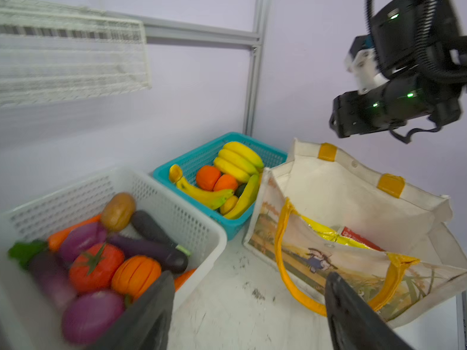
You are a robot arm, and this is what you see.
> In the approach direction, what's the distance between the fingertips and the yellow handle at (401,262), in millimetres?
108 millimeters
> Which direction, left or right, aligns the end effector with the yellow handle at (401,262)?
Right
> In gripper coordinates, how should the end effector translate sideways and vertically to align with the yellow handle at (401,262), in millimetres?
Right by 187 millimeters, down by 117 millimeters
